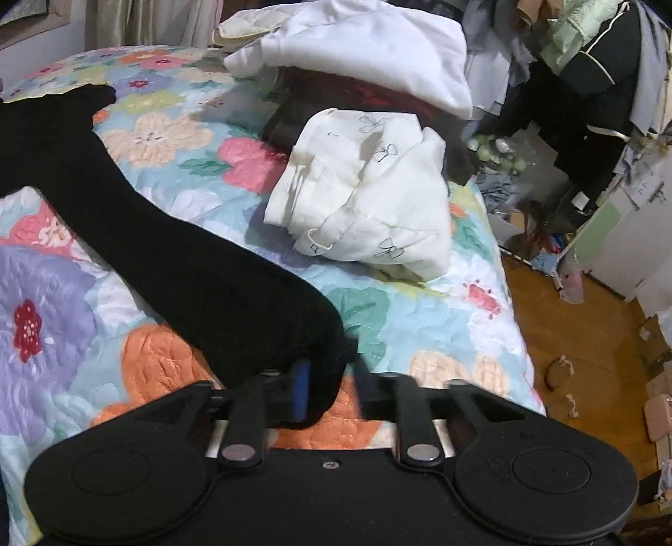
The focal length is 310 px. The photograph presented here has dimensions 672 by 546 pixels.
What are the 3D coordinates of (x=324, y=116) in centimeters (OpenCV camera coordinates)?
(-0.5, -18.8, 30.0)

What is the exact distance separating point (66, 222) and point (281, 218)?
8.23 inches

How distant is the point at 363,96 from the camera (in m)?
0.32

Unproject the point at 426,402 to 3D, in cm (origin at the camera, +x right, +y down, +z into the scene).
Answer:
(2.6, 3.0, 7.7)

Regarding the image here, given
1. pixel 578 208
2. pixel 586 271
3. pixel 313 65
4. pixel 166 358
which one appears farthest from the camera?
pixel 586 271

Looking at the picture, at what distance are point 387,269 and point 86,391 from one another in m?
0.24

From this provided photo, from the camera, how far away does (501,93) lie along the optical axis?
83.7cm

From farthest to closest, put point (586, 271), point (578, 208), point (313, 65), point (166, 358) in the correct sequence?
point (586, 271), point (578, 208), point (313, 65), point (166, 358)

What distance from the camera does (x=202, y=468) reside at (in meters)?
0.05

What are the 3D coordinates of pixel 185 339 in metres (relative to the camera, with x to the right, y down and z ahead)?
(-0.088, 0.029, 0.176)

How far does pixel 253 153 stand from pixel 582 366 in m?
1.61

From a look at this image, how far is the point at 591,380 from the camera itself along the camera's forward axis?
108.3 centimetres

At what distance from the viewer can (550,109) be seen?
2.514 feet

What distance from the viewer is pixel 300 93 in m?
0.34

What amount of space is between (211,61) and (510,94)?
3.287 ft

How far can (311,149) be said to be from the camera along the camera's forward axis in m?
0.26

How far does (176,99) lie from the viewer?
1.345ft

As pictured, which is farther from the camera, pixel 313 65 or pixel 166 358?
pixel 313 65

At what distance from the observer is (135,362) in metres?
0.16

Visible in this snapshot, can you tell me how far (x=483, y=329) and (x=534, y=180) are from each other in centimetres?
121.3

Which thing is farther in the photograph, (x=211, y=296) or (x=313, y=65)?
(x=313, y=65)

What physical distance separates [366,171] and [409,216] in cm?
5.4

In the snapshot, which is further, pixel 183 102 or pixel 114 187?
pixel 183 102
